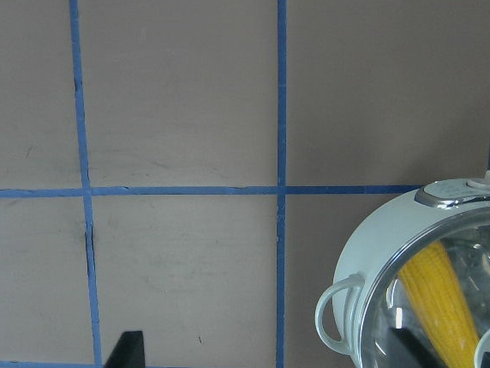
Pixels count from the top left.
What's the approach distance from the fingertips to the corn at (429, 280) in mm?
214 mm

depth of the lid at (433, 312)
(in mm)
387 mm

Which side would I find the lid at (433, 312) on relative to my fingers, left or right?
right

So is the corn at (429, 280) left of the fingers, or right of them?
right

